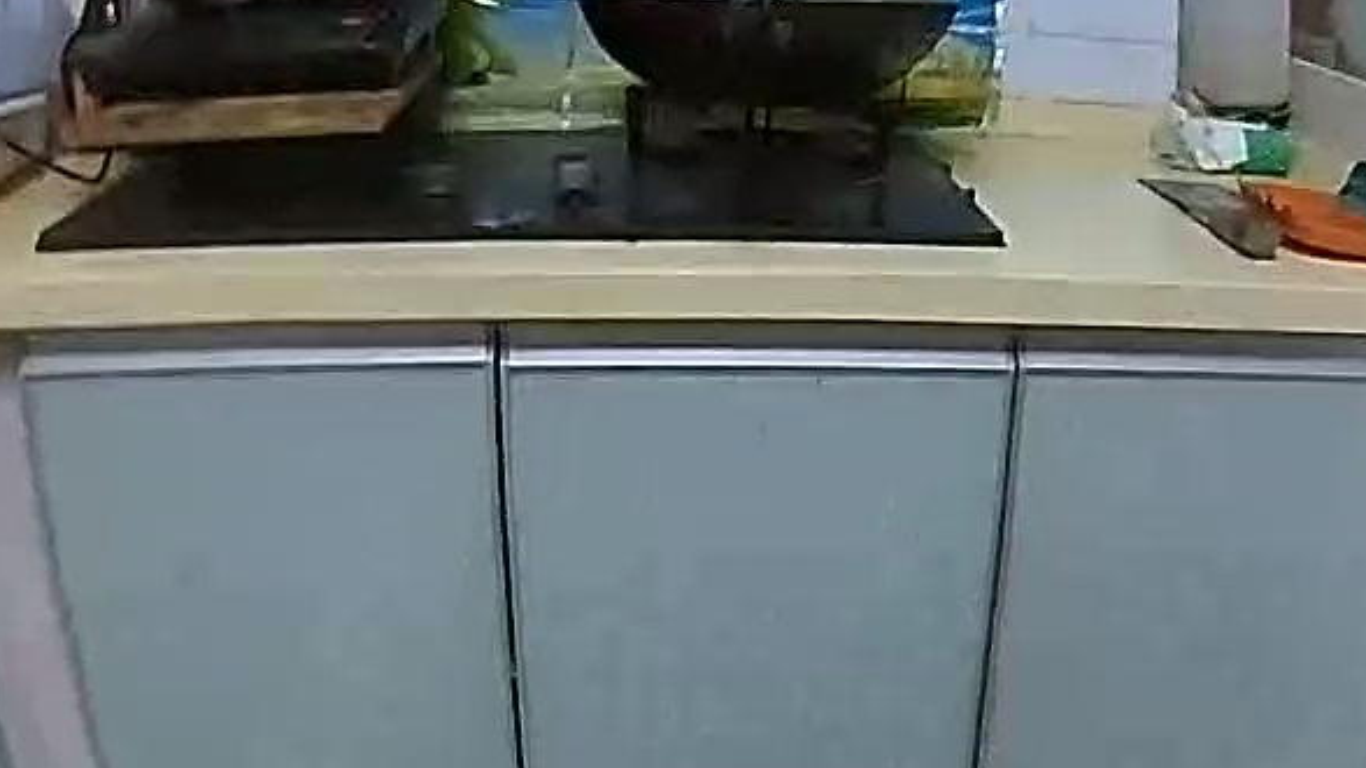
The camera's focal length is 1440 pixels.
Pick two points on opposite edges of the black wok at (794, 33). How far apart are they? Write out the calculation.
Actual span ≈ 28.3 cm
Edge pixels: (591, 28), (940, 37)
Span in the image = sqrt((940 - 591)^2 + (37 - 28)^2) = 349 px
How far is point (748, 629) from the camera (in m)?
1.079
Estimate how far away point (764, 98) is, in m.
1.126
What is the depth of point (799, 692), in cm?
110.9
